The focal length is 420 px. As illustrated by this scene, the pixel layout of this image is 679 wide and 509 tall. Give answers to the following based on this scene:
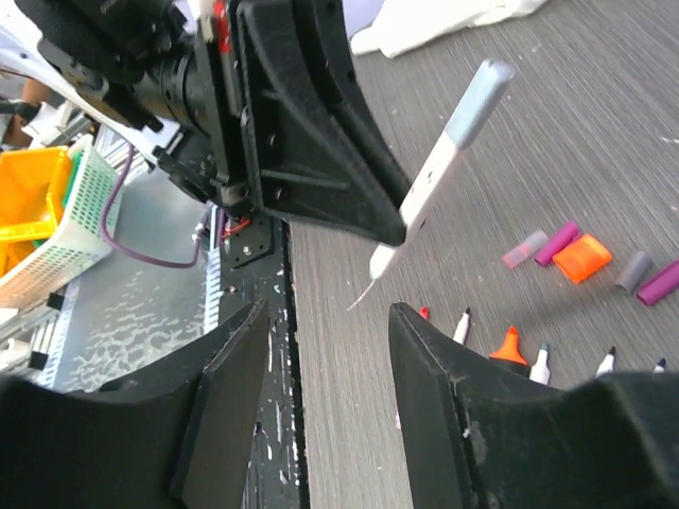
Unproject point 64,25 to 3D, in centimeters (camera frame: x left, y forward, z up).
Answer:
(13.3, 20.4, 11.5)

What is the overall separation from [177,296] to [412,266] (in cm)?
35.0

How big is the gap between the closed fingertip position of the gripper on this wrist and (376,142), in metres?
0.10

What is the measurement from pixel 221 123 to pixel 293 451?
1.003 feet

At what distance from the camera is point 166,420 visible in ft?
0.20

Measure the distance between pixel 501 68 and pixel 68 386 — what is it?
726mm

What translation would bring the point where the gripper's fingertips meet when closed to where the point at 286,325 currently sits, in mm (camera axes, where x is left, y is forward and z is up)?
(49, 309, -54)

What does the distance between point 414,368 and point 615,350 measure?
25.7 cm

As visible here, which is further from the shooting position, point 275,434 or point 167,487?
point 275,434

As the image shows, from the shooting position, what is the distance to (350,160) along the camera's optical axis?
19.3 centimetres

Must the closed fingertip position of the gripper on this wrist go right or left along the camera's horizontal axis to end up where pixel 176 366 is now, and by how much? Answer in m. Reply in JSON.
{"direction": "left", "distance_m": 0.030}

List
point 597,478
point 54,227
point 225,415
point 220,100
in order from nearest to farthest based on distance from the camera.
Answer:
point 597,478, point 225,415, point 220,100, point 54,227

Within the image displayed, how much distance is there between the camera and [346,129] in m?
0.21

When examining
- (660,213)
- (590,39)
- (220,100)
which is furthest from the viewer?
(590,39)

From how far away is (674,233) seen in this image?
0.30 meters

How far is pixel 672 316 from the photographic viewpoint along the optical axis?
278 millimetres

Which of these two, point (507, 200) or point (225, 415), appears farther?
point (507, 200)

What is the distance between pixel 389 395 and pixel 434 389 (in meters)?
0.29

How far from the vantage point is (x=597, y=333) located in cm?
29.6

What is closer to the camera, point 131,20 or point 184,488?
point 184,488

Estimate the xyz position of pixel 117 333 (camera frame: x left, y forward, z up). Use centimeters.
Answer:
(32.8, 62.7, -11.2)

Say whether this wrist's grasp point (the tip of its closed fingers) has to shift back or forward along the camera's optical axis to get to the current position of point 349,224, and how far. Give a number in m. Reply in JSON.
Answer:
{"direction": "forward", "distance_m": 0.062}

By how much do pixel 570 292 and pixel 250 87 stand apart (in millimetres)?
276

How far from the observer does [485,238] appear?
37.8 cm

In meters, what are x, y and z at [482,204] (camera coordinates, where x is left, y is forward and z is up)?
(-0.141, 0.394, 0.052)

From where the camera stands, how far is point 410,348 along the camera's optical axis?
106mm

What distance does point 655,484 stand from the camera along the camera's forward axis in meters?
0.03
